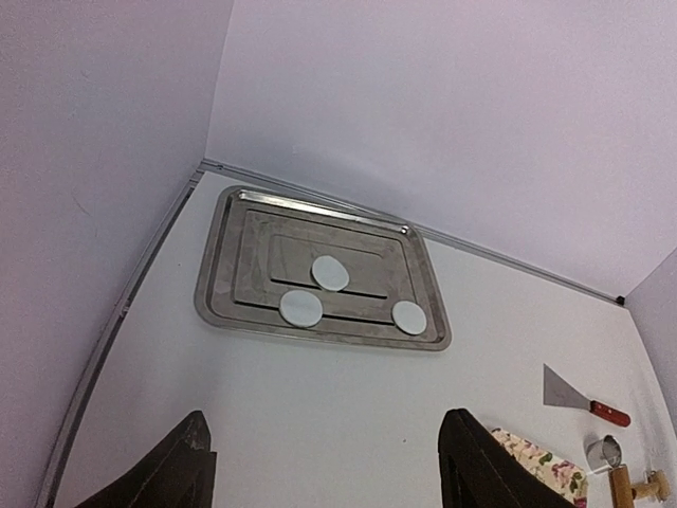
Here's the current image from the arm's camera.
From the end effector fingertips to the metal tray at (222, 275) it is 37.8 centimetres.
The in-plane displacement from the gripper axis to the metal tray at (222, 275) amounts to 13.8 centimetres left and 13.6 centimetres down.
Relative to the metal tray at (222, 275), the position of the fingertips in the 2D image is lower.
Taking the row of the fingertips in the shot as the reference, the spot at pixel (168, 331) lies above it.
